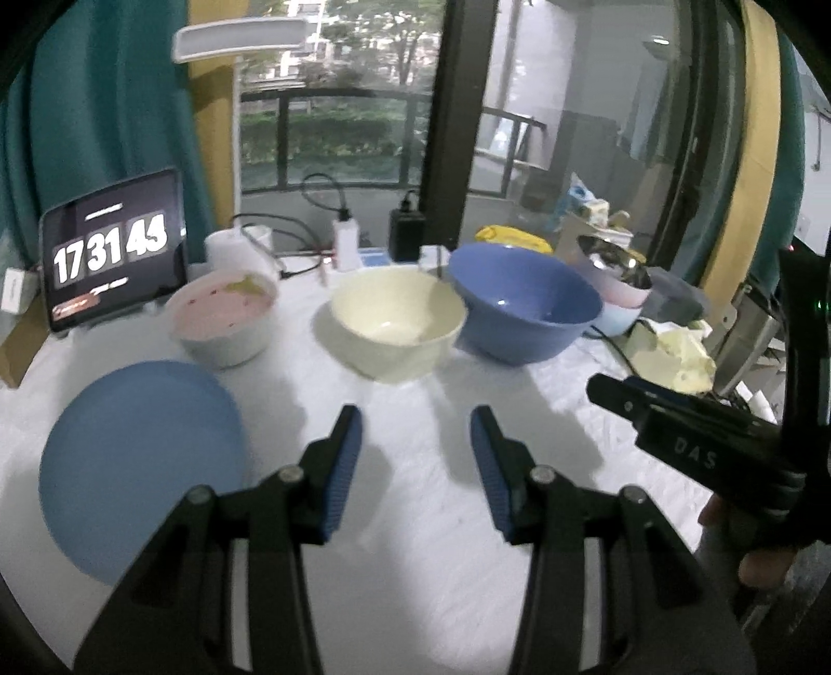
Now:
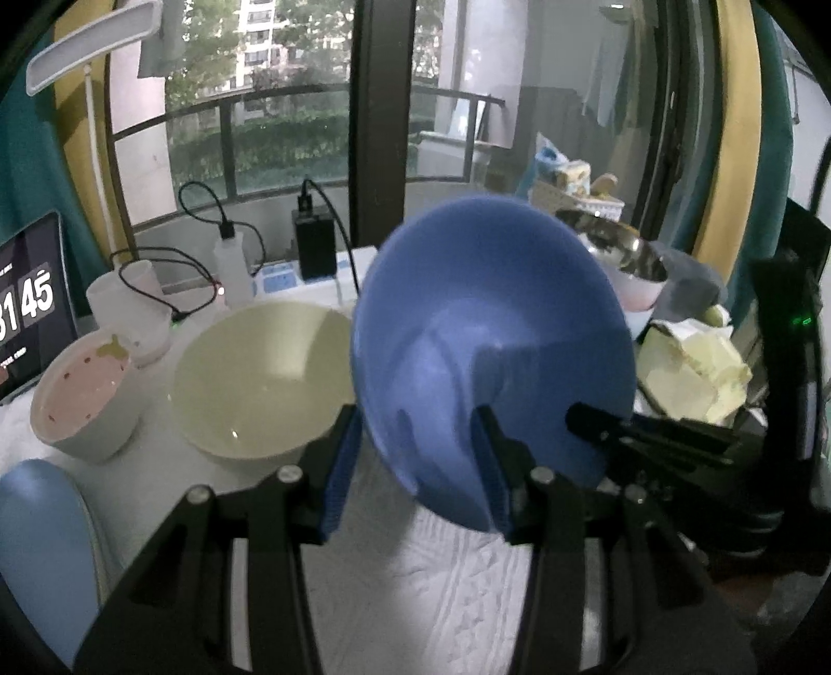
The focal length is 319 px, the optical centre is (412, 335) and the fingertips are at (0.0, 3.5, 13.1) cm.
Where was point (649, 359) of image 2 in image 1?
[635, 344]
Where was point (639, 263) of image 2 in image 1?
[633, 277]
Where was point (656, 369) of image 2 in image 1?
[639, 351]
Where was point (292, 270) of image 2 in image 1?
[383, 254]
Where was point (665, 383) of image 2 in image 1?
[646, 361]
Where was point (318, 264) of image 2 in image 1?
[407, 252]
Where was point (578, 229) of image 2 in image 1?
[593, 250]
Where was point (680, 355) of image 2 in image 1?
[655, 341]
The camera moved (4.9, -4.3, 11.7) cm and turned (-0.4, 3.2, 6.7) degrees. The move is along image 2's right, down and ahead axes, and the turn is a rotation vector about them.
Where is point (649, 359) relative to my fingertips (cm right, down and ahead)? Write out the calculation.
Match in image 1: (635, 344)
Lens distortion: too large to triangulate
Depth by eye ≈ 22.0 cm
Right of the camera ≈ 20.5 cm
Down from the camera ≈ 2.1 cm
From the fingertips = (right, down, depth) - fingertips = (20.5, 2.1, 22.0) - (0.0, 3.5, 13.1) = (20.5, -1.4, 8.9) cm
Between the fingers? no
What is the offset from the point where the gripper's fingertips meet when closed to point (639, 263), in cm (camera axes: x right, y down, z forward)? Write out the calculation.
Match in image 1: (633, 277)
Lens distortion: too large to triangulate
Depth by eye ≈ 23.5 cm
Right of the camera ≈ 20.9 cm
Down from the camera ≈ -6.6 cm
From the fingertips = (right, down, depth) - fingertips = (20.9, -6.6, 23.5) - (0.0, 3.5, 13.1) = (20.9, -10.1, 10.4) cm
Between the fingers? no
